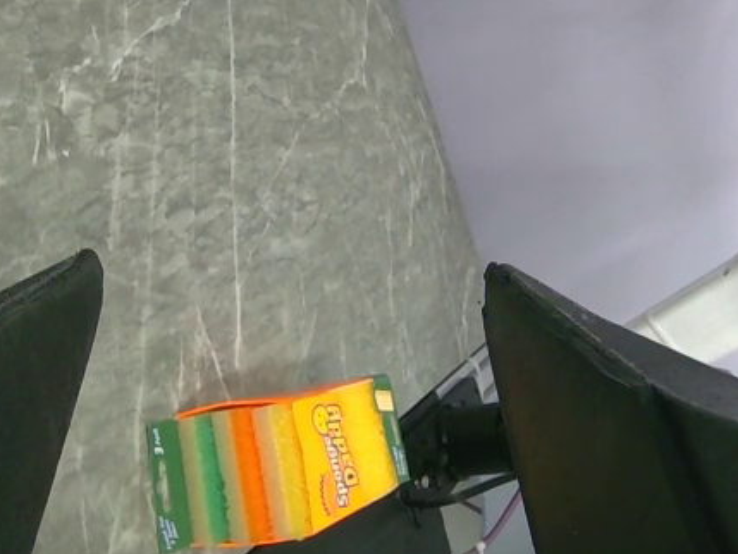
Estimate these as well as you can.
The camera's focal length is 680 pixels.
- required jaw opening for the orange sponge pack: 72 mm
- measured depth of the orange sponge pack: 363 mm
